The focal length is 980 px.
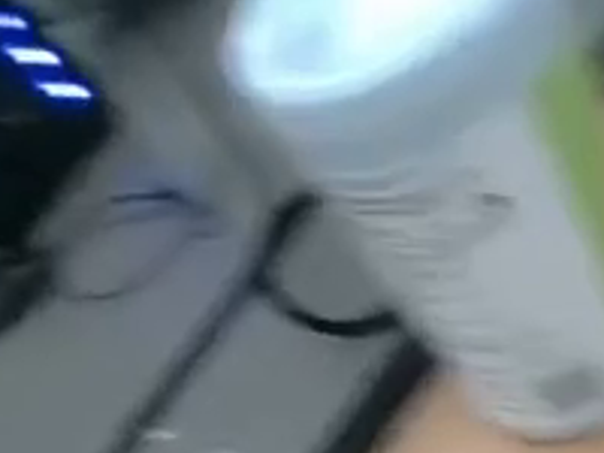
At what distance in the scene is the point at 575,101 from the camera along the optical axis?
310 millimetres

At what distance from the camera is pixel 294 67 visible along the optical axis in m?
0.308

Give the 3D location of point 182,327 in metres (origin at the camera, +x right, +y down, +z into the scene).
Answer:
(-0.236, 0.203, 1.939)

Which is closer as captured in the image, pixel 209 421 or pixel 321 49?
pixel 321 49

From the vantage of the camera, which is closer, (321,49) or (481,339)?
(321,49)

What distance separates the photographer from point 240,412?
171.0cm

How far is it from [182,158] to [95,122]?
0.336 metres

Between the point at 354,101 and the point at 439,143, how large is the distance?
0.093 feet

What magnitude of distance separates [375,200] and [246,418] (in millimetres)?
1428

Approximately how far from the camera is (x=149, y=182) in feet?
7.621

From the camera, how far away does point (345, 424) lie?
18.14 inches

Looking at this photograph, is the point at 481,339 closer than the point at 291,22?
No

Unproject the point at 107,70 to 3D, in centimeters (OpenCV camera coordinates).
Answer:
(-53.2, -41.7, 277.8)

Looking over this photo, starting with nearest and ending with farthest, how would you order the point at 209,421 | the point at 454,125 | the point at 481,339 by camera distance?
the point at 454,125, the point at 481,339, the point at 209,421

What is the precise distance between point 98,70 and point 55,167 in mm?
433

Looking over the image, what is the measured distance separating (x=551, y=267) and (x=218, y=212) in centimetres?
178.8

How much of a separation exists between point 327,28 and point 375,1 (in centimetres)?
1.7

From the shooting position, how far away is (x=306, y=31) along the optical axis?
12.45 inches

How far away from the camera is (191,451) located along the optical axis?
1708 mm

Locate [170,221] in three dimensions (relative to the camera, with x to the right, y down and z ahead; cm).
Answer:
(-28.7, -0.5, 218.2)

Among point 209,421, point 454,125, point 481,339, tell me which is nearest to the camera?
point 454,125

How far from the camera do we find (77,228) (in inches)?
93.20

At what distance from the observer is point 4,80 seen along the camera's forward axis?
2.383 meters
